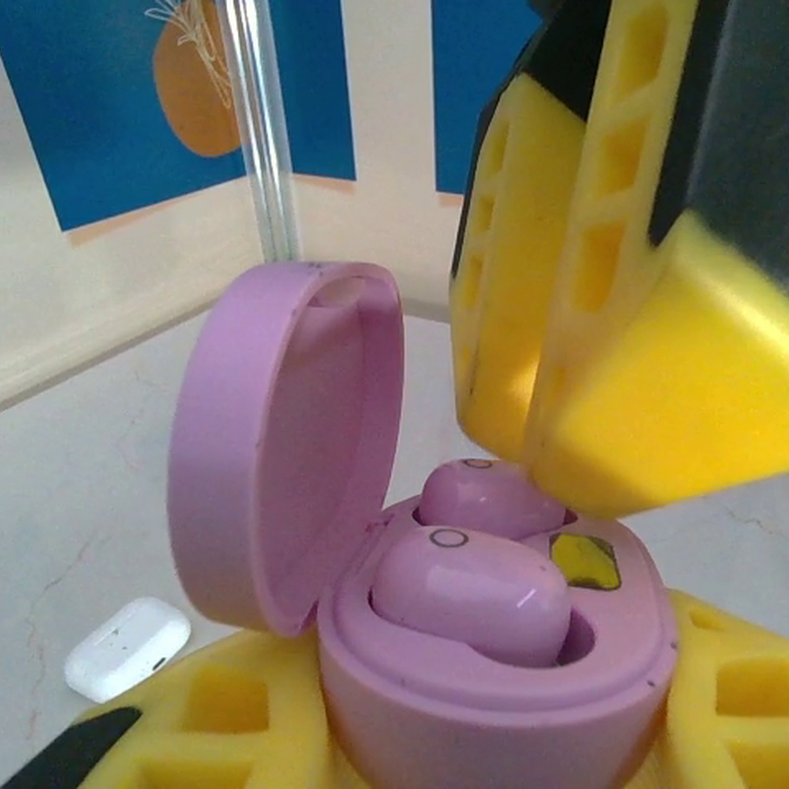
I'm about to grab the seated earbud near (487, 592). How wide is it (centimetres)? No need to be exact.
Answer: About 1 centimetre
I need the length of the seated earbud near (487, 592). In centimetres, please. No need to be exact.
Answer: About 2 centimetres
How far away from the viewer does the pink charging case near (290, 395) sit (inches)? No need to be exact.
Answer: About 3 inches
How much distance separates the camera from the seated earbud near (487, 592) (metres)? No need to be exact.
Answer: About 0.06 metres
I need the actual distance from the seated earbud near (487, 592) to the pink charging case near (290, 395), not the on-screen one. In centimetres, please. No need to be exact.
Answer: About 3 centimetres
